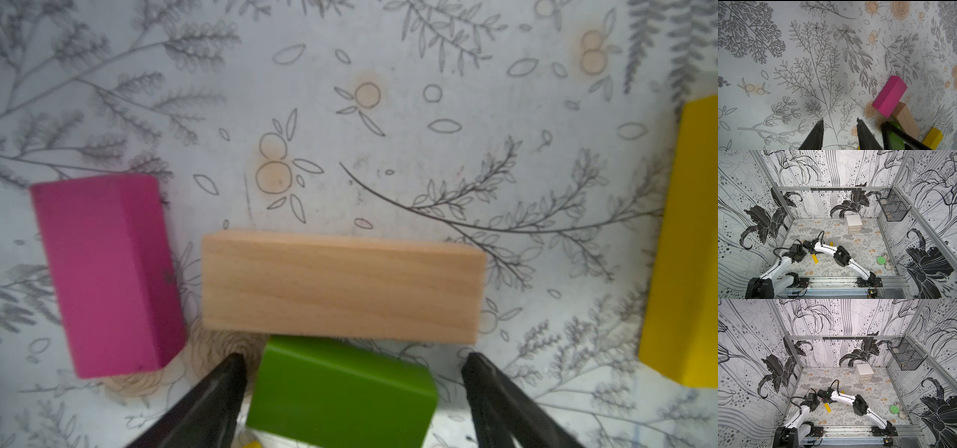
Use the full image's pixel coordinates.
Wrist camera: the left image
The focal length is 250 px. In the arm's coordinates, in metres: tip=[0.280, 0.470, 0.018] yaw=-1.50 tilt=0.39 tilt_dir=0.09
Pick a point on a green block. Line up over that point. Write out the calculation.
Green block: at (341, 391)
Going straight down, the gripper lands at: (356, 367)
Gap right in the picture ≈ -0.005 m
Gap up in the picture ≈ 0.001 m
Picture right, in the arm's axes = (cos(yaw), sin(yaw)) = (cos(-1.50), sin(-1.50)) = (0.071, -0.997)
Picture up, in the arm's axes = (-sin(yaw), cos(yaw)) = (0.997, 0.071)
Move = gap right × picture right + gap up × picture up = -0.005 × (0.071, -0.997) + 0.001 × (0.997, 0.071) = (0.001, 0.005) m
Target = tip + move = (0.280, 0.470) + (0.001, 0.005) = (0.281, 0.475) m
Length of the move = √(0.001² + 0.005²) = 0.005 m
Lined up before moving (within 0.02 m)? 0.005 < 0.02, so yes
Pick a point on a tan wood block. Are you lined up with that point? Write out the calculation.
Tan wood block: at (341, 286)
Going straight down, the gripper lands at: (356, 367)
Gap right in the picture ≈ -0.005 m
Gap up in the picture ≈ 0.032 m
Picture right, in the arm's axes = (cos(yaw), sin(yaw)) = (cos(-1.50), sin(-1.50)) = (0.071, -0.997)
Picture up, in the arm's axes = (-sin(yaw), cos(yaw)) = (0.997, 0.071)
Move = gap right × picture right + gap up × picture up = -0.005 × (0.071, -0.997) + 0.032 × (0.997, 0.071) = (0.032, 0.007) m
Target = tip + move = (0.280, 0.470) + (0.032, 0.007) = (0.312, 0.477) m
Length of the move = √(0.032² + 0.007²) = 0.033 m
Lined up (within 0.02 m)? 0.033 ≥ 0.02, so no
